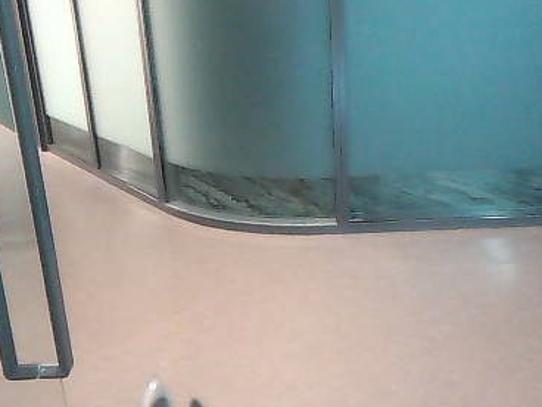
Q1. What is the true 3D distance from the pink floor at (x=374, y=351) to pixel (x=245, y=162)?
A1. 113.0 cm

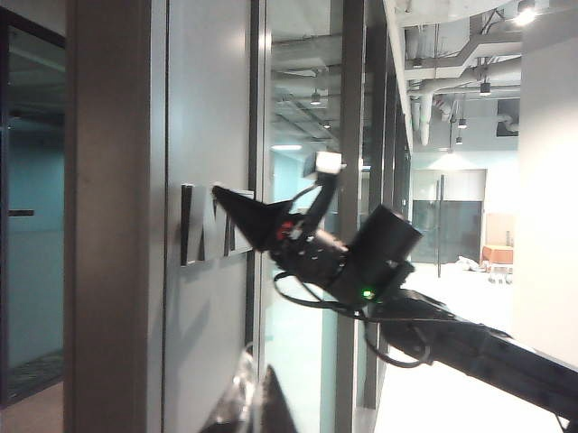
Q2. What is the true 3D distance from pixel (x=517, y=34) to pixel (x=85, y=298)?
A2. 263.3 cm

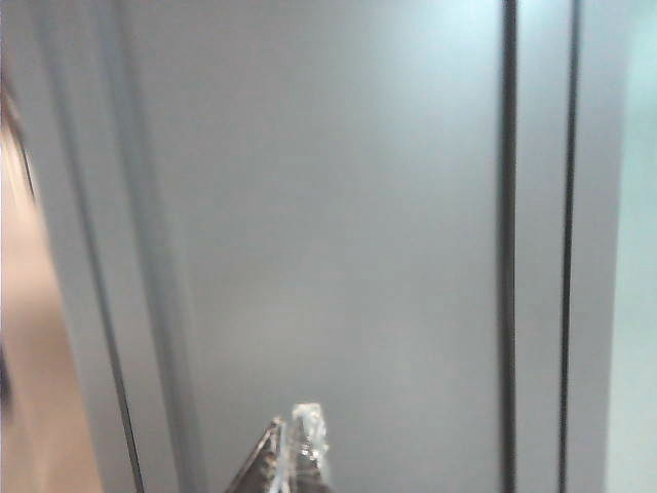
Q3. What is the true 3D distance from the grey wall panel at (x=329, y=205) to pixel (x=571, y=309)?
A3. 15.6 cm

